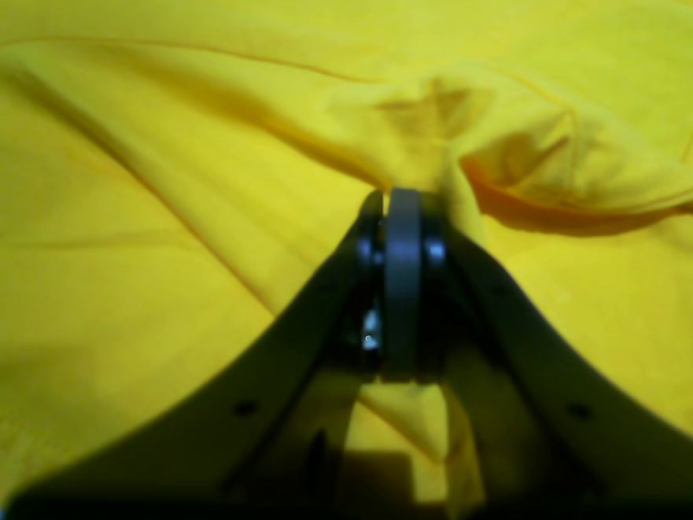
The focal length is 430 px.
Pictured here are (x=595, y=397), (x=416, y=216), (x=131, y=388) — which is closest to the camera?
(x=595, y=397)

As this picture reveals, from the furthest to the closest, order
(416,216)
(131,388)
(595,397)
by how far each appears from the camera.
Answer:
(131,388) → (416,216) → (595,397)

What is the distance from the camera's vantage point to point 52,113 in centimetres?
16.0

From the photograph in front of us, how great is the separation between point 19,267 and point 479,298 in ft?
0.470

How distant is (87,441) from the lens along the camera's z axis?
0.137 m

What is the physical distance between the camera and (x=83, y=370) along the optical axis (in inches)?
5.55

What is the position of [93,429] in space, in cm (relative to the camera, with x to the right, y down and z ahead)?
(-7.3, 4.9, 13.8)

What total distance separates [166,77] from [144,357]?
9.4 cm

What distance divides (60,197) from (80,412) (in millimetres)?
69

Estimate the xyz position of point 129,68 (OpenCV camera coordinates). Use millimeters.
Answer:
(-74, -67, 161)

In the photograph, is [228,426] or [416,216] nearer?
[228,426]

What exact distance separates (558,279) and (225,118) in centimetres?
12.8

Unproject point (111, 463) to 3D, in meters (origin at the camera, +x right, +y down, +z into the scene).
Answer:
(-0.026, 0.023, 0.053)

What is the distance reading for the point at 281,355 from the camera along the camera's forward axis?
0.070 meters

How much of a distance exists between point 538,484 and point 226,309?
109 millimetres

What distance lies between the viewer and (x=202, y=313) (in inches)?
5.70

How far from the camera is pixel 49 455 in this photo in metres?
0.137

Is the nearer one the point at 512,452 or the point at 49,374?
the point at 512,452

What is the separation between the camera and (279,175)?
15.1 centimetres

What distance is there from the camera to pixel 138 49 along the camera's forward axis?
0.527ft

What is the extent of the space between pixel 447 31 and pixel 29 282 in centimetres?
16.5

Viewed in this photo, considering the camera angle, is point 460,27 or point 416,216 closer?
point 416,216

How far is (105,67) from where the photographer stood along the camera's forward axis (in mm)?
162
